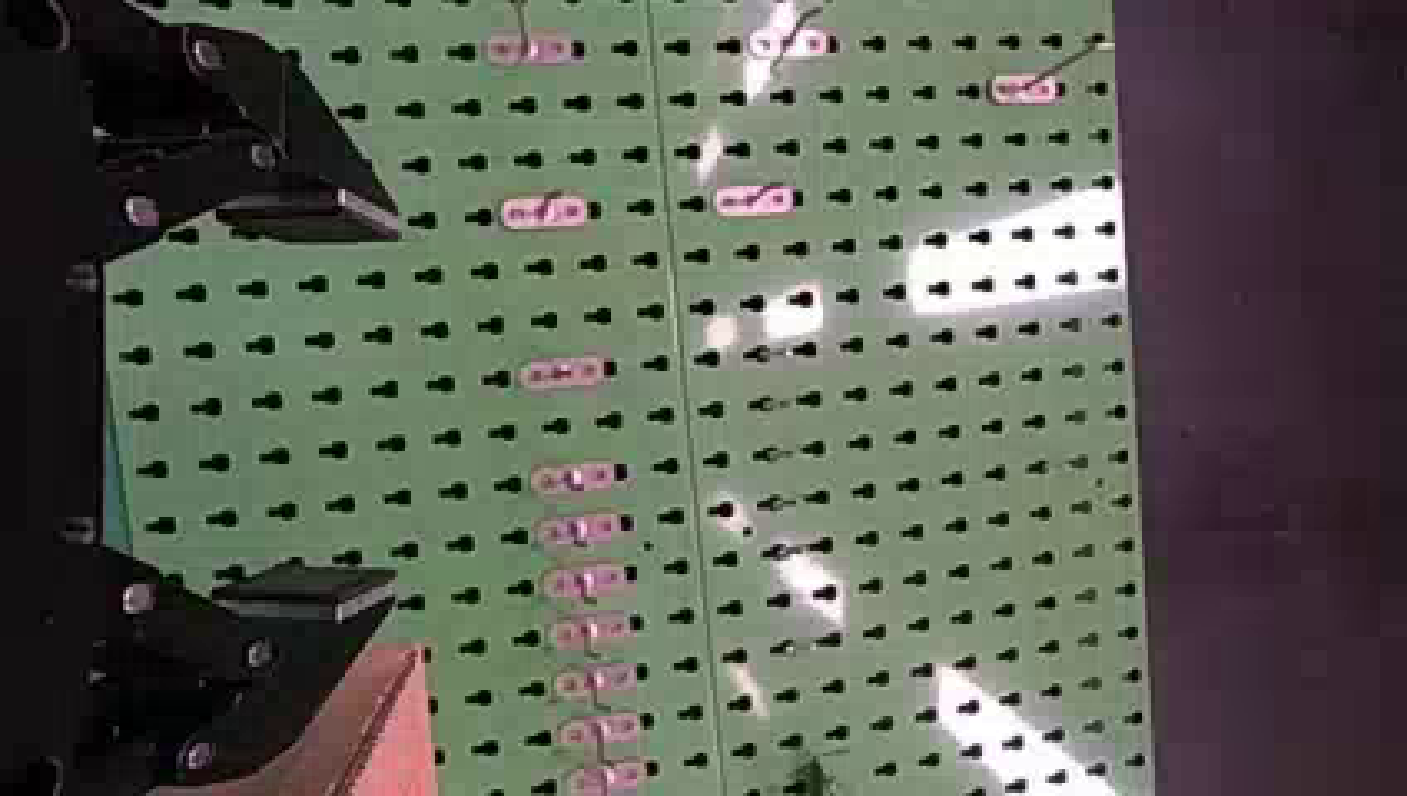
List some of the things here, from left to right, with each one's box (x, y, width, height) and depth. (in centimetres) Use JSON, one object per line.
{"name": "green pegboard", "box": [110, 0, 1041, 796], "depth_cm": 69.1}
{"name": "pink pegboard hook", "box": [538, 514, 92, 37], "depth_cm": 67.5}
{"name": "pink pegboard hook", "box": [557, 663, 83, 43], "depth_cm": 68.3}

